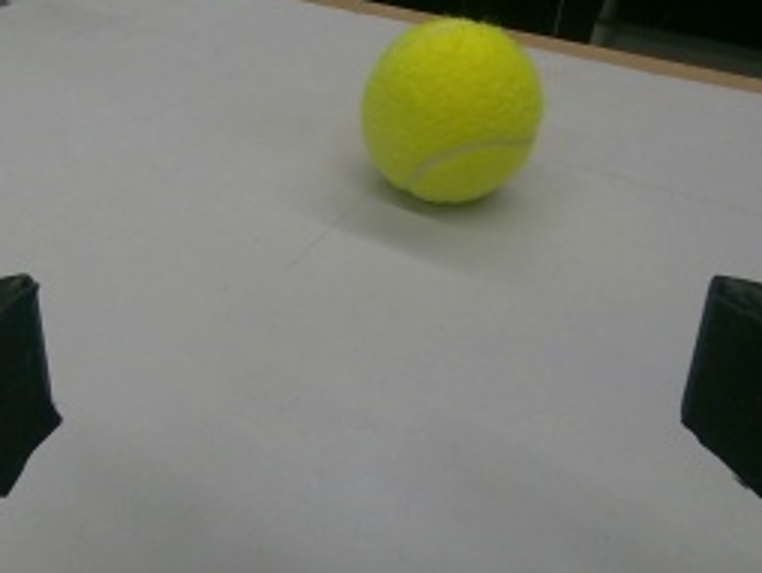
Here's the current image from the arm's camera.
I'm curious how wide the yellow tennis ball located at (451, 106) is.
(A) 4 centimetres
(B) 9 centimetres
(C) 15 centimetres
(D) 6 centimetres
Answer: D
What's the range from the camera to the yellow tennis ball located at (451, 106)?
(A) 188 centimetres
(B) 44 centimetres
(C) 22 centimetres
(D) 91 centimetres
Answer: C
